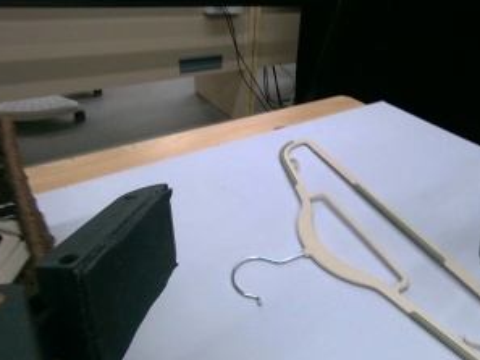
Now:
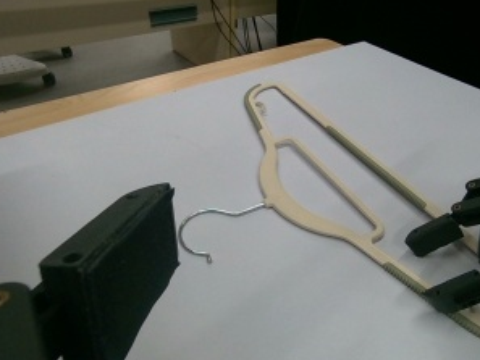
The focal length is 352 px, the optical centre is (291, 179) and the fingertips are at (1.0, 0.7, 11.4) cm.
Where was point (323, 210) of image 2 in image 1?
[355, 261]
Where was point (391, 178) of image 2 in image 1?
[414, 234]
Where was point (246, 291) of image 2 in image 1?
[292, 332]
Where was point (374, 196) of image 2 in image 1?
[398, 250]
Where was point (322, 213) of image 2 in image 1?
[354, 264]
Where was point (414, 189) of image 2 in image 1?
[434, 245]
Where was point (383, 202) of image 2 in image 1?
[408, 257]
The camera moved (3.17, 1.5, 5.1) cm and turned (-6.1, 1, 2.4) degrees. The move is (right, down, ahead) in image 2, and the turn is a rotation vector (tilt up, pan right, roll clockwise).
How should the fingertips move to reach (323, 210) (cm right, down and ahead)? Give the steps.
Same point in image 1: (355, 261)
Lens distortion: small
With the camera's turn undone = (355, 261) rotated by (6.1, -1, -2.4) degrees = (350, 220)
Shift in x = 350 − 323 = 27 px
Pixels from centre = 350 − 291 = 59 px
Depth = (focal length × move right − pixels from centre × move ahead) ÷ shift = (352 × 3.17 − 59 × 5.1) ÷ 27 = (1115.84 − 300.9) ÷ 27 = 814.94 ÷ 27 = 30.2 cm
Right of the camera = (x − centre x) × depth ÷ focal length = (323 − 291) × 30.2 ÷ 352 = 2.7 cm
Down from the camera = (y − centre y) × depth ÷ focal length = (210 − 179) × 30.2 ÷ 352 = 2.7 cm
From the fingertips = (right, down, depth) − fingertips = (2.7, 2.7, 30.2) − (1.0, 0.7, 11.4) = (1.7, 2.0, 18.8) cm
Between the fingers? no
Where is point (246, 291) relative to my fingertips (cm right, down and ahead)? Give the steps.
Same point in image 1: (292, 332)
Lens distortion: small
With the camera's turn undone = (292, 332) rotated by (6.1, -1, -2.4) degrees = (291, 289)
Shift in x = 291 − 246 = 45 px
Pixels from centre = 291 − 291 = 0 px
Depth = (focal length × move right − pixels from centre × move ahead) ÷ shift = (352 × 3.17 − 0 × 5.1) ÷ 45 = (1115.84 − 0) ÷ 45 = 1115.84 ÷ 45 = 24.8 cm
Right of the camera = (x − centre x) × depth ÷ focal length = (246 − 291) × 24.8 ÷ 352 = -3.2 cm
Down from the camera = (y − centre y) × depth ÷ focal length = (291 − 179) × 24.8 ÷ 352 = 7.9 cm
From the fingertips = (right, down, depth) − fingertips = (-3.2, 7.9, 24.8) − (1.0, 0.7, 11.4) = (-4.2, 7.2, 13.4) cm
Between the fingers? no
